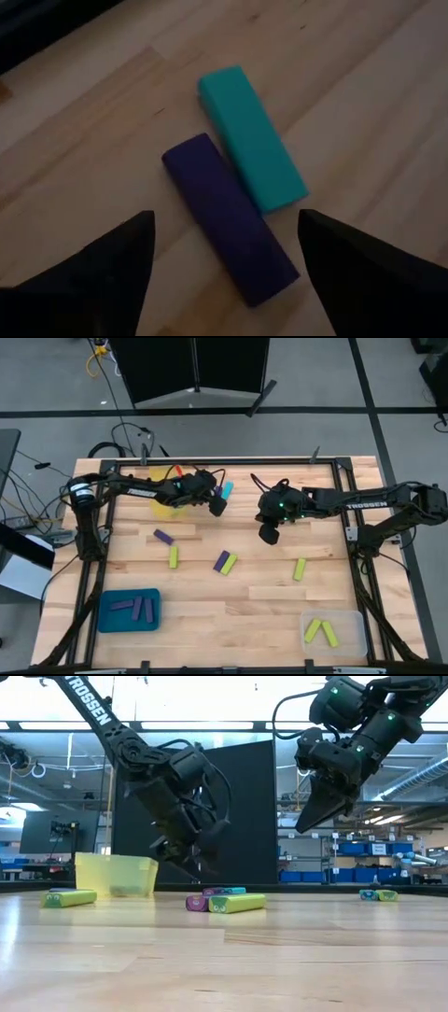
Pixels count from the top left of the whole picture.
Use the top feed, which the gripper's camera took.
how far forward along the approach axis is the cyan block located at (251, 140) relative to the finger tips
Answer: About 3.7cm.
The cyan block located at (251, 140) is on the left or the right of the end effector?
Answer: Right.
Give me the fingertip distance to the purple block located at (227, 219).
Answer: About 1.4cm.
